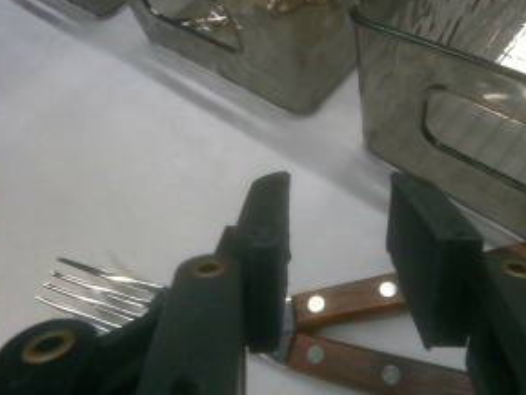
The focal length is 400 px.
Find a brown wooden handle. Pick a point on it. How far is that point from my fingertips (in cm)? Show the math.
Where the fingertips would meet: at (334, 200), depth ≈ 11.2 cm
Brown wooden handle: at (364, 299), depth ≈ 14.8 cm
Ahead = object depth - fingertip depth = 14.8 - 11.2 = 3.6 cm
Right of the fingertips ≈ 1.4 cm
Down from the fingertips ≈ 3.9 cm
Distance = √(ahead² + right² + down²) = √(3.6² + 1.4² + 3.9²) = 5.5 cm
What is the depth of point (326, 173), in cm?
19.4
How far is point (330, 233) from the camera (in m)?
0.18
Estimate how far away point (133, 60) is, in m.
0.27
